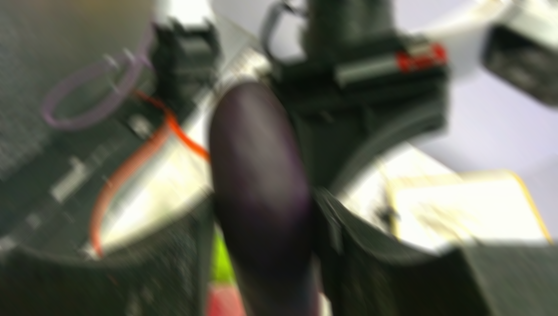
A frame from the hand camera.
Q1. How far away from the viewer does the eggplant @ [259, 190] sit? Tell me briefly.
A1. About 11.4 centimetres from the camera.

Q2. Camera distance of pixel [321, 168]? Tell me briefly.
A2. Maybe 16.0 centimetres.

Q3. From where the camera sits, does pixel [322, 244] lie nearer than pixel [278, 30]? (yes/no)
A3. Yes

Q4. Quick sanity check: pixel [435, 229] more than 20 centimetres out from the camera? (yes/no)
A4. Yes

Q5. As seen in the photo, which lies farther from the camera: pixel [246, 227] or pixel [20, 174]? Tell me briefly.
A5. pixel [20, 174]

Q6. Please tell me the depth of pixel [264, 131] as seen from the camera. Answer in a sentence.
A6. It's 11.7 centimetres away.

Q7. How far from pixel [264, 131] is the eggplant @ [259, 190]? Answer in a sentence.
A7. I get 2.4 centimetres.

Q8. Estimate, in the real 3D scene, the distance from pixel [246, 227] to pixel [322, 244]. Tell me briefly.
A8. Roughly 3.2 centimetres in a straight line.

